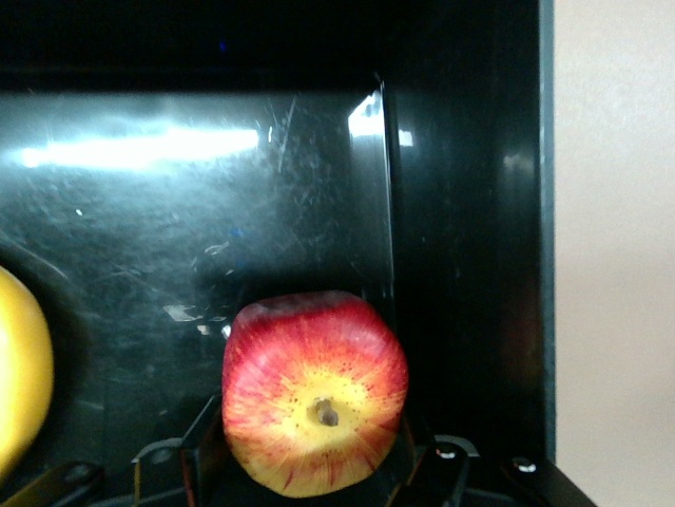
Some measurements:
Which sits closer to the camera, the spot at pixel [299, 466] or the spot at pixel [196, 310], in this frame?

spot at pixel [299, 466]

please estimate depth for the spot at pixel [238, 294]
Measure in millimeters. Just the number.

184

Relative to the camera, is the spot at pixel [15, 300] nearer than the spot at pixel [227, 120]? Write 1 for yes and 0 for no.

1

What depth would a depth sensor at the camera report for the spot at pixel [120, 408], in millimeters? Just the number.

179

